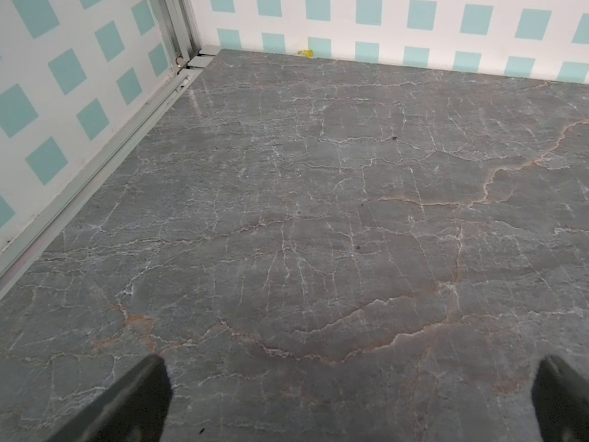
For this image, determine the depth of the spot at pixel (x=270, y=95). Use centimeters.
about 36.2 centimeters
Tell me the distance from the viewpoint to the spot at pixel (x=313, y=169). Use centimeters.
about 29.1 centimeters
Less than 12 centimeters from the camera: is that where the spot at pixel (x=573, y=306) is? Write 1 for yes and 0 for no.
0
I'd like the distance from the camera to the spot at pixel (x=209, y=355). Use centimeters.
about 21.3 centimeters
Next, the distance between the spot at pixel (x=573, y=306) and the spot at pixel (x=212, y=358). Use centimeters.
about 20.6 centimeters
